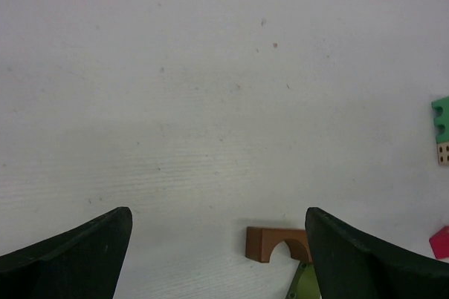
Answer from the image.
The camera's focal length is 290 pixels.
If a line-scan sensor read this frame column by column starting from the left edge, which would it capture first, the small magenta-red wooden cube at (447, 243) or the brown arch block at (262, 240)? -> the brown arch block
The arm sets a ruler down so it separates the mint green block at (448, 107) from the brown arch block at (262, 240). Which side of the ruler is the mint green block at (448, 107) on in the image, left or right? -> right
In a right-to-left scan of the image, is the mint green block at (448, 107) met after or before the midpoint? -> before
